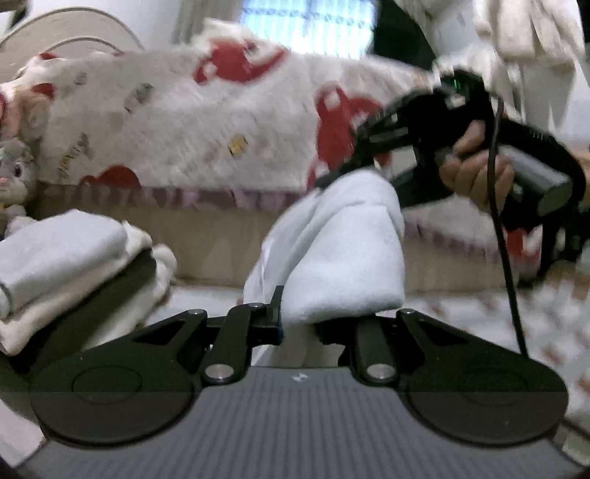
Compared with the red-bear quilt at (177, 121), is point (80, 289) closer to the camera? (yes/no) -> yes
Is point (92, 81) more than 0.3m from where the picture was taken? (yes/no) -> yes
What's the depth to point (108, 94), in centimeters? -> 50.2
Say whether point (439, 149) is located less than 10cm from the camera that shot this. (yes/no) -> no
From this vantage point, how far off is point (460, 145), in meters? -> 0.205
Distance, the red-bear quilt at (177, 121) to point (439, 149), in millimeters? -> 517
